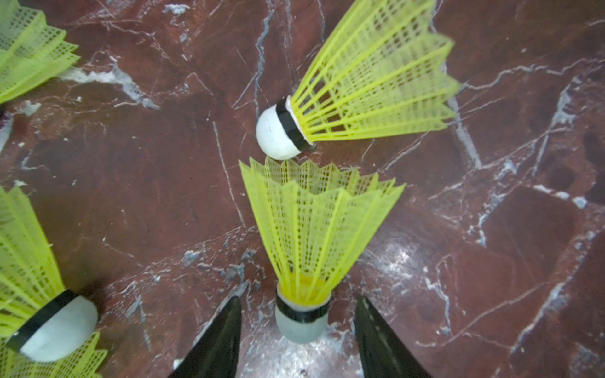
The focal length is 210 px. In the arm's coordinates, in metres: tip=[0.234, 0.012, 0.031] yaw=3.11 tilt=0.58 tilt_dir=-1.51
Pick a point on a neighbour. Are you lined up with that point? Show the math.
Neighbour: at (281, 130)
Where the gripper would land: (298, 307)
Offset right in the image ≈ -0.008 m
Offset up in the image ≈ 0.075 m
Image right, in the arm's axes = (cos(yaw), sin(yaw)) = (cos(3.11), sin(3.11)) = (-1.000, 0.032)
Image up, in the arm's axes = (-sin(yaw), cos(yaw)) = (-0.032, -1.000)
Move = offset right · image right + offset up · image up = -0.008 · (-1.000, 0.032) + 0.075 · (-0.032, -1.000) = (0.006, -0.075) m
New position = tip + move = (0.234, 0.012) + (0.006, -0.075) = (0.240, -0.063) m
Length of the move = √(0.006² + (-0.075)²) = 0.075 m
Lined up (within 0.02 m)? 0.075 ≥ 0.02, so no
